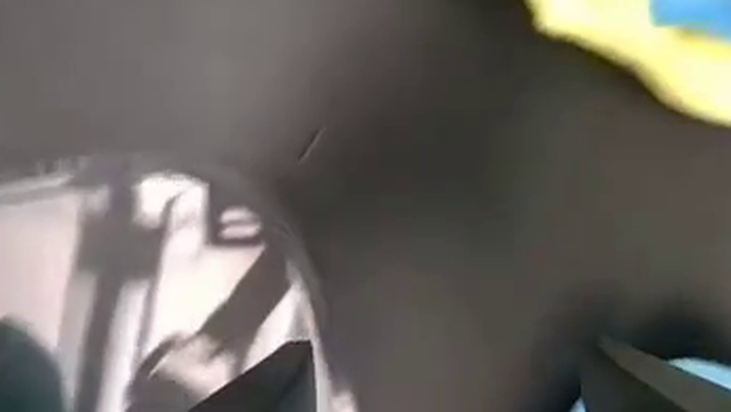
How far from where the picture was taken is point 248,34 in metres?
0.206

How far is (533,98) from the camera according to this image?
0.690 feet

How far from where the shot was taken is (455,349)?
0.733ft

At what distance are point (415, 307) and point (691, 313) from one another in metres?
0.093

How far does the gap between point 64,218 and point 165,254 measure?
0.032 m

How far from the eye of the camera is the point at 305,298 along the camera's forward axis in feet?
0.720

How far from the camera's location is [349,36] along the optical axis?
0.207m

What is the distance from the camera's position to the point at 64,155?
211mm

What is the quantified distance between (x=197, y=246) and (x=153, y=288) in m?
0.020

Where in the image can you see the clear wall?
(311, 349)

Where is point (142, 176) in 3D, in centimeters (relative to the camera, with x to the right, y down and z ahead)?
(-6.8, -0.9, 21.2)

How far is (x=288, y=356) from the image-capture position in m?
0.096

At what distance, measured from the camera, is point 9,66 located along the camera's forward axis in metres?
0.207

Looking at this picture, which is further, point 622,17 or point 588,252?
point 588,252

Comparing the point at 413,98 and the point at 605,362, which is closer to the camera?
the point at 605,362

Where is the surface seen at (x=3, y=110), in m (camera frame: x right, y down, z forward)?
(-0.108, -0.028, 0.209)

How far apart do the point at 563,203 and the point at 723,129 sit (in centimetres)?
5.5

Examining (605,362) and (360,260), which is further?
(360,260)
